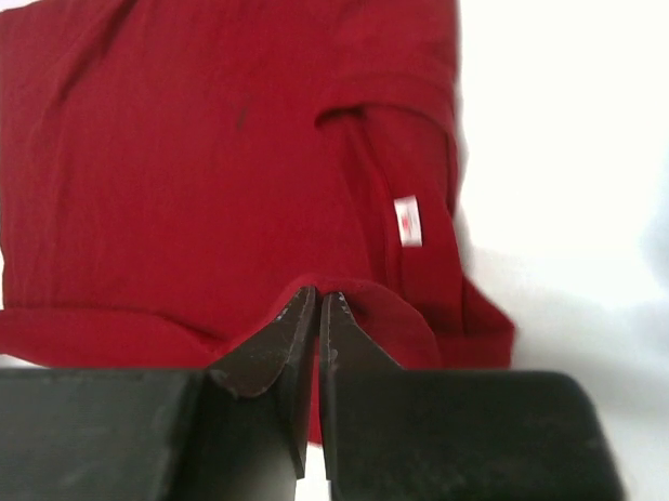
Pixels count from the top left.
depth reading for point (605, 120) (centimetres) = 20.8
depth at point (272, 71) (centimetres) = 31.0
Euclidean distance point (605, 120) to point (351, 8) (centimetres) = 16.0
point (561, 95) depth from viewpoint (centimetres) = 21.8
point (351, 8) vs point (565, 429) nearer = point (565, 429)
point (261, 132) camera range (centimetres) = 31.7
